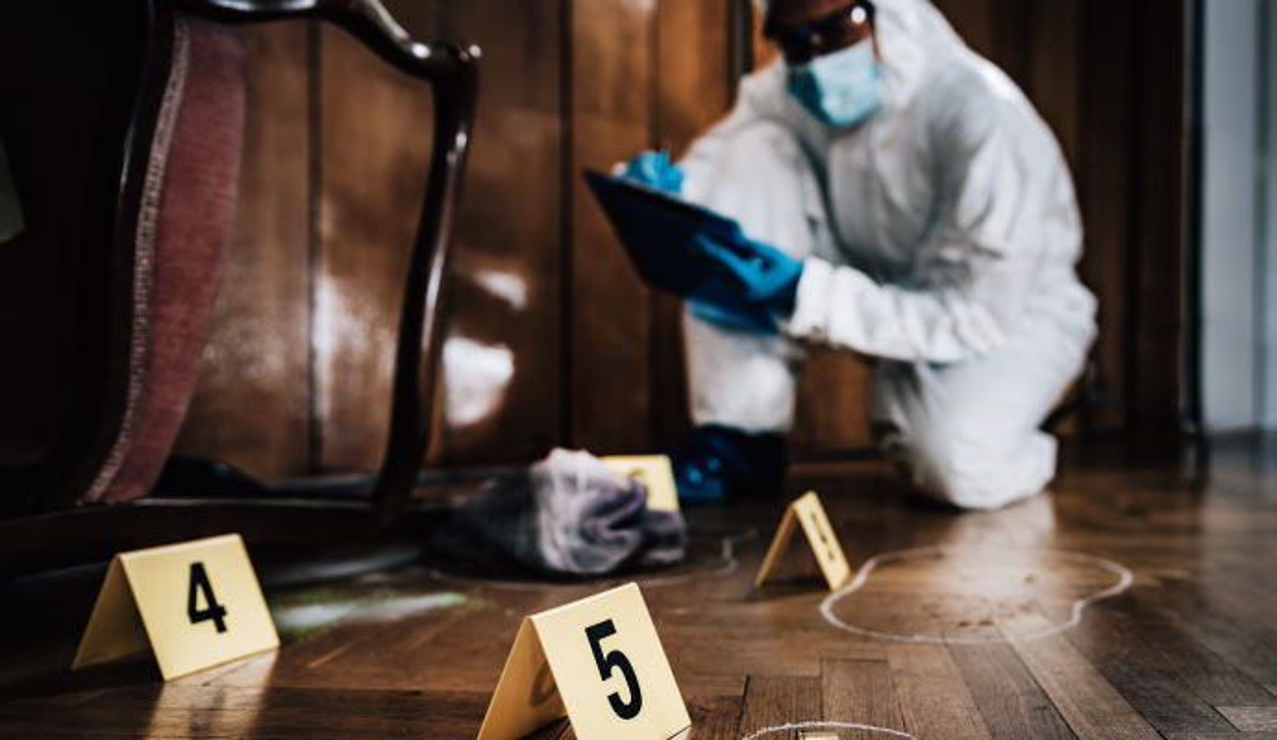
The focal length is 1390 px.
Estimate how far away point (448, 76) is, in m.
1.394
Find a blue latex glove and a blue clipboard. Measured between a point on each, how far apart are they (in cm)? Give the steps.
Blue latex glove: at (754, 271), depth ≈ 178.0 cm
Blue clipboard: at (676, 246), depth ≈ 180.8 cm
Offset across the image ≈ 10.4 cm
Depth offset = 180.8 − 178.0 = 2.8 cm
Total distance = √(offset across the image² + depth offset²) = √(10.4² + 2.8²) = 10.8 cm
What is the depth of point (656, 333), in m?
2.420
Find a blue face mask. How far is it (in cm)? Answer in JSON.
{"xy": [839, 84], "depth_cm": 188.4}
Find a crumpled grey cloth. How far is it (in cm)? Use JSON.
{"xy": [565, 520], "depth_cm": 141.1}
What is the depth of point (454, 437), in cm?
215.0
